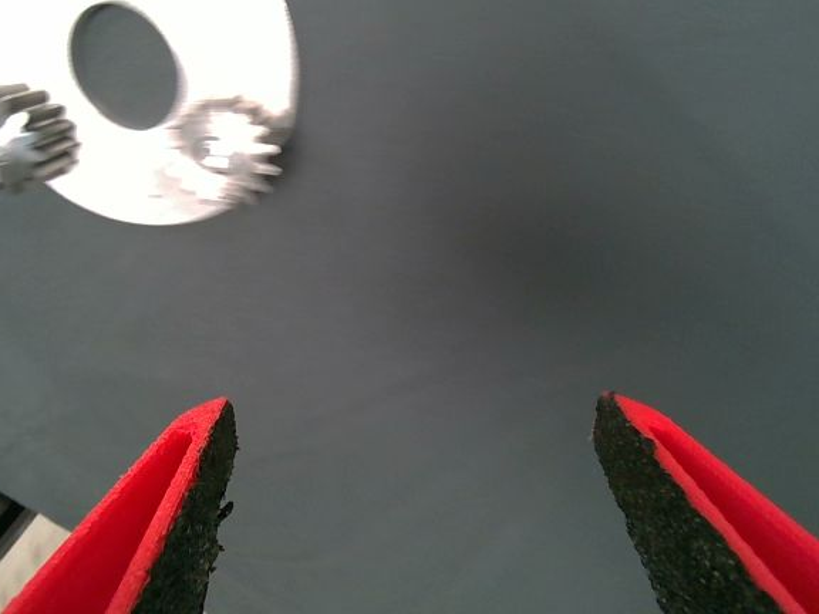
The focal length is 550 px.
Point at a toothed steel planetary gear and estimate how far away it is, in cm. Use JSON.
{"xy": [12, 141], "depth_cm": 21.8}
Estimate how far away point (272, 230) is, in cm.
23.8
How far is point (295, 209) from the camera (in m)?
0.23
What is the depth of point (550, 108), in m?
0.20
